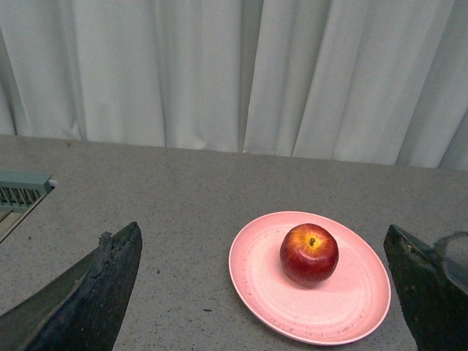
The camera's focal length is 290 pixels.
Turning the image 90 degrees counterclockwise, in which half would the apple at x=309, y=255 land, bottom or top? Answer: Top
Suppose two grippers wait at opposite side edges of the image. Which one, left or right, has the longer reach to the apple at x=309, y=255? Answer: Left
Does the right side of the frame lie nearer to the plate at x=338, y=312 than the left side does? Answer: Yes
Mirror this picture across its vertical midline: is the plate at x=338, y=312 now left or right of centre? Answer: Left
